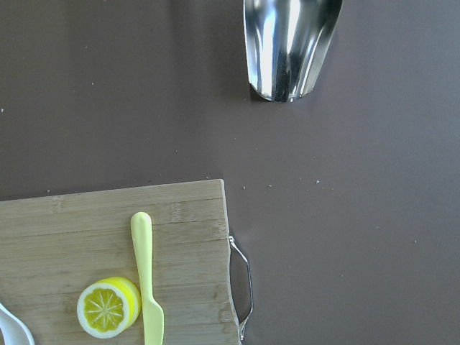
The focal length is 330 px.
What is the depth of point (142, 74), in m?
0.377
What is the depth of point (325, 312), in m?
0.367
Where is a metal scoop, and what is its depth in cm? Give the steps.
Position in the image: (288, 32)
Edge pixels: (246, 51), (326, 51)
Apparent size = 326 - 246 = 80 px
Real size ≈ 8.1 cm
Distance from the camera = focal length × real size / apparent size = 330 × 8.1 / 80 = 33.4 cm
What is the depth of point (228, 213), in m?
0.372
